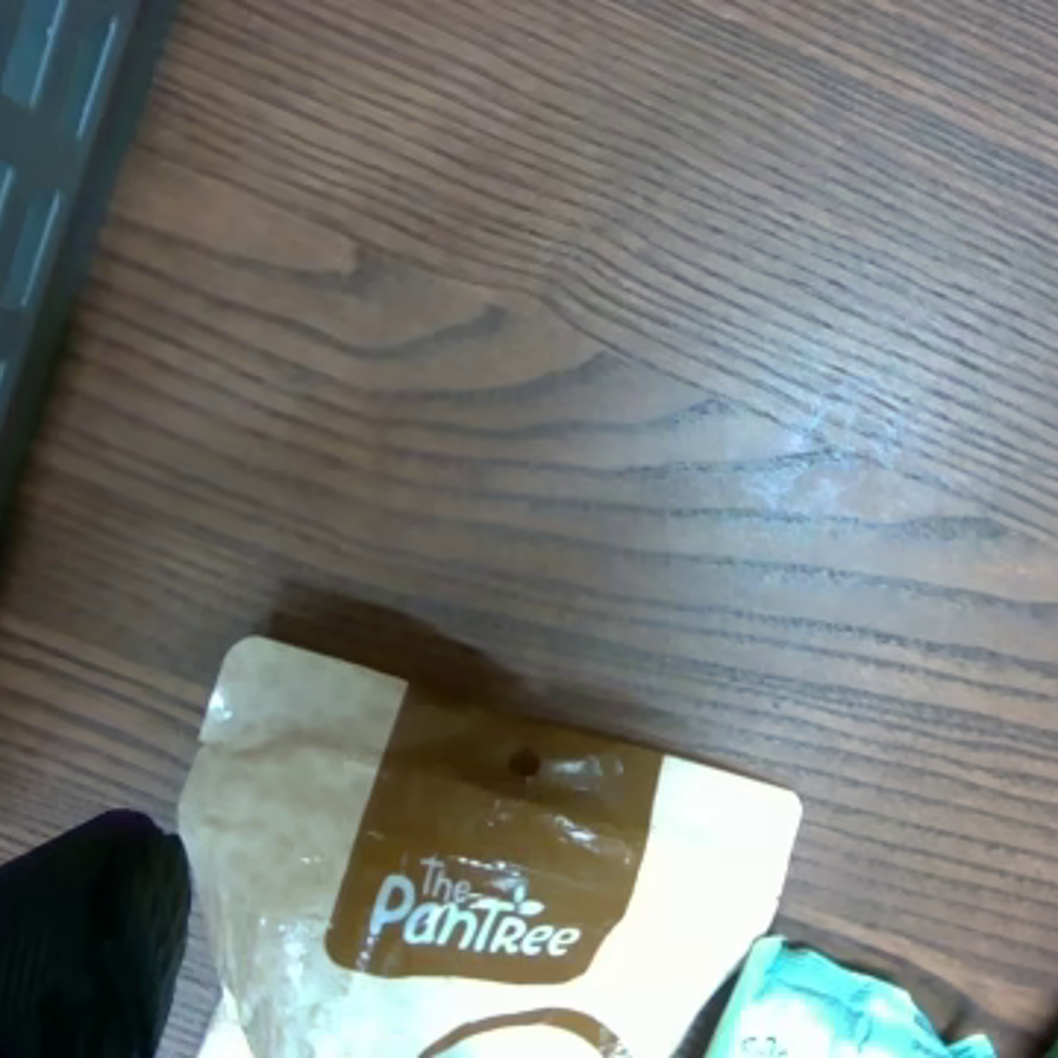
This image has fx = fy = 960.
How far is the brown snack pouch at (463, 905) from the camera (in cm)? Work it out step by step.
True size: about 14.3 cm
Endpoints: (180, 825), (722, 980)
Size in the image = sqrt((722 - 180)^2 + (980 - 825)^2) = 564 px
Distance from the camera = focal length * true size / size in the image = 960 * 14.3 / 564 = 24.3 cm
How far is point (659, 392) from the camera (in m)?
0.251
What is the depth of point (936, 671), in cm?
26.3
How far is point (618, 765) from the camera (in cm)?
24.5
